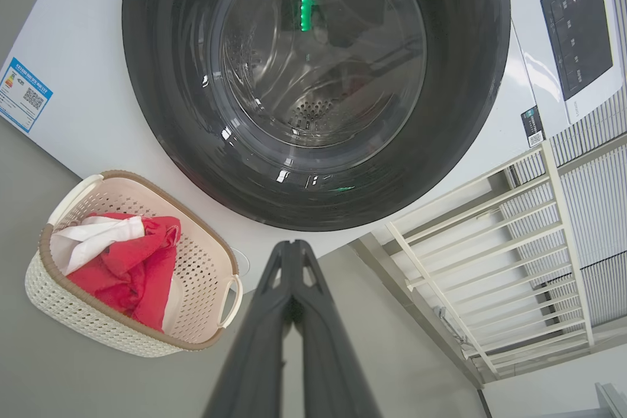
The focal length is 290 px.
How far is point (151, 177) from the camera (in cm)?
50.0
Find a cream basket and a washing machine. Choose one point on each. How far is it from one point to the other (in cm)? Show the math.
Cream basket: pixel (113, 192), depth ≈ 46.1 cm
Washing machine: pixel (310, 108), depth ≈ 45.3 cm
Offset across the image ≈ 34.5 cm
Depth offset = 46.1 - 45.3 = 0.8 cm
Total distance = √(offset across the image² + depth offset²) = √(34.5² + 0.8²) = 34.5 cm
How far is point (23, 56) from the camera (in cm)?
39.5
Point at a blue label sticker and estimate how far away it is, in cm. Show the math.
Pixel: (23, 94)
Opposite edges: (0, 83), (42, 109)
Size in the image = √((42 - 0)² + (109 - 83)²) = 49 px
Physical size ≈ 7.4 cm
Distance = focal length × physical size / size in the image = 290 × 7.4 / 49 = 43.8 cm
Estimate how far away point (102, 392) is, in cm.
39.7
